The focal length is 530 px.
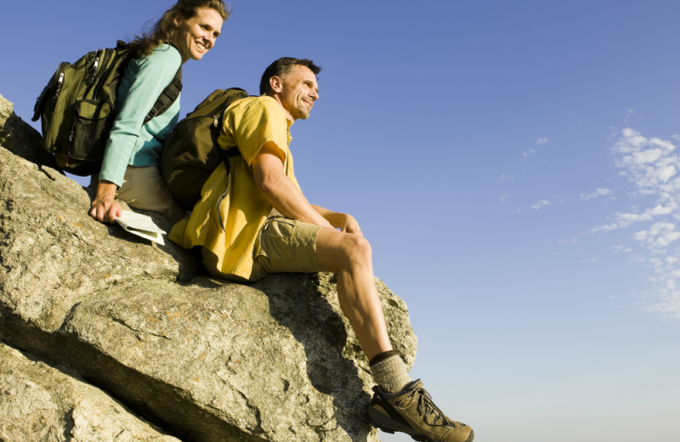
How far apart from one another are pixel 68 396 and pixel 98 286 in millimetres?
768

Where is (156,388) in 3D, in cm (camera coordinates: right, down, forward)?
(-121, 110, 352)

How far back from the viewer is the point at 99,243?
156 inches

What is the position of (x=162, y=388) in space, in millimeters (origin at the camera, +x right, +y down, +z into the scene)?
(-1161, 1100, 3498)

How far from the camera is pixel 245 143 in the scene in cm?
416

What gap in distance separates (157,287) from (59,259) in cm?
69

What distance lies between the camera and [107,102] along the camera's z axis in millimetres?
4492

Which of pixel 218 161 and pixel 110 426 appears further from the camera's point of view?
pixel 218 161

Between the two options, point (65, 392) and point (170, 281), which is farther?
point (170, 281)

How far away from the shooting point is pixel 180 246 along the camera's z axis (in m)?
4.50

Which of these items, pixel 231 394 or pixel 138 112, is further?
pixel 138 112

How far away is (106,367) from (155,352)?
369mm

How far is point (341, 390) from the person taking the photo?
3799 mm

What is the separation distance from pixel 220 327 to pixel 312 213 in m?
1.08

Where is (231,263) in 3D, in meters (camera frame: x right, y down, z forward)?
(-0.83, 0.33, 4.08)

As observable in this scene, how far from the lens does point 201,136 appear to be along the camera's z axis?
4270 millimetres

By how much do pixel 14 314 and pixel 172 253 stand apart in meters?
1.18

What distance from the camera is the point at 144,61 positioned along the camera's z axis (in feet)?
15.1

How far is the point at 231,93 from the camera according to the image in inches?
193

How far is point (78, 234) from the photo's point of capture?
3.89m

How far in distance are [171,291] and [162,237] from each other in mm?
582
